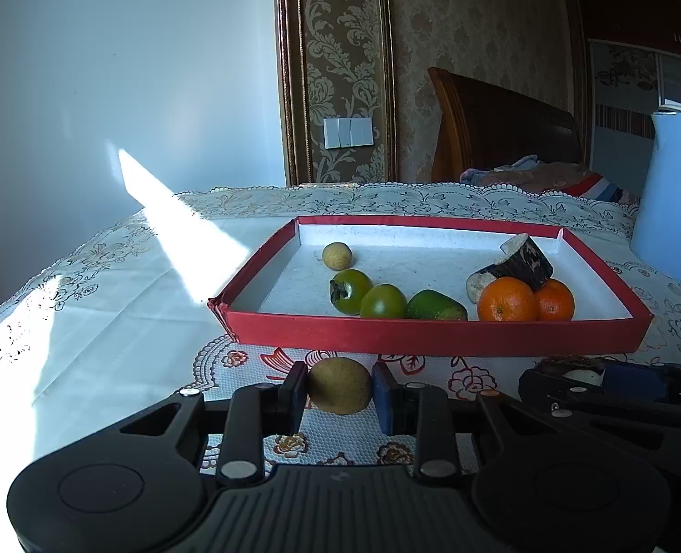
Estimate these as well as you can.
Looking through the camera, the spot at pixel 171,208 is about 24.0 inches away.
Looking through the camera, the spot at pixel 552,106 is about 68.5 inches away.
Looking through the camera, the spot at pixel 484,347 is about 7.9 inches away.
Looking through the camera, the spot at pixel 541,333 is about 7.3 inches away.
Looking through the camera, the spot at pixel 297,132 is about 33.6 inches away.
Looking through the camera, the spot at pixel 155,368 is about 8.1 inches away.
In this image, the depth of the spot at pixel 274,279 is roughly 12.2 inches.
